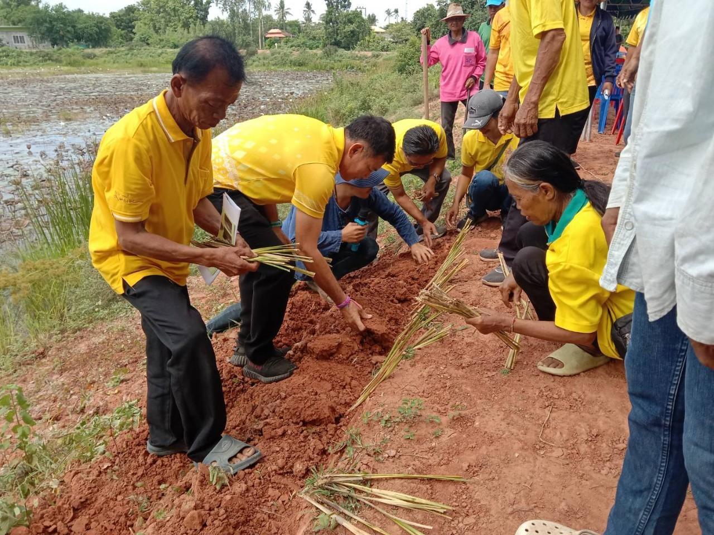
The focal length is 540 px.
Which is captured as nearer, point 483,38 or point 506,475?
point 506,475

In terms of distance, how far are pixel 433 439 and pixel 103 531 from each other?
1.48m

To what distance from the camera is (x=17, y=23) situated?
191 feet

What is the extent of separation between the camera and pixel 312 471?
8.02ft

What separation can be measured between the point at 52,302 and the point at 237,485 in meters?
3.45

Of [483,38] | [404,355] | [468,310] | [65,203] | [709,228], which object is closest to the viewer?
[709,228]

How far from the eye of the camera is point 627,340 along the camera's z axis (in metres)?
2.23

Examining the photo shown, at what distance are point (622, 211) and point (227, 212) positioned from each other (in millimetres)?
1831

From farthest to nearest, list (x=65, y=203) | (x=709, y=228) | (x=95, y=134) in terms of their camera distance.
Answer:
(x=95, y=134) > (x=65, y=203) > (x=709, y=228)

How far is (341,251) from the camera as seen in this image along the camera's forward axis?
4.38m

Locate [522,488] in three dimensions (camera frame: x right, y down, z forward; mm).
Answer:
(631, 843, 2078)

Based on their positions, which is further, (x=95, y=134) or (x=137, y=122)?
(x=95, y=134)

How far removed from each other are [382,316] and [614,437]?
1762mm

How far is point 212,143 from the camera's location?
311 centimetres

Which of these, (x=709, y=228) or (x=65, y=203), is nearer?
(x=709, y=228)

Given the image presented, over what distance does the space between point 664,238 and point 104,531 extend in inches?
95.7

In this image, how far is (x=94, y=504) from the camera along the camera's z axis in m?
2.50

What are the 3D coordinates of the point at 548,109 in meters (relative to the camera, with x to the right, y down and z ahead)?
(1.19, -0.98, 3.39)

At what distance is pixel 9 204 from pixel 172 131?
6.62 metres

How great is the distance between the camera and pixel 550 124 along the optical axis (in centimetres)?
344

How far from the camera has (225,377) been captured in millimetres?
3355

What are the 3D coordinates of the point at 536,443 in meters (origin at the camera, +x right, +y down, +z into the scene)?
(0.76, 0.74, 2.29)

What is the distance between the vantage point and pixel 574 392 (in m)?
2.54
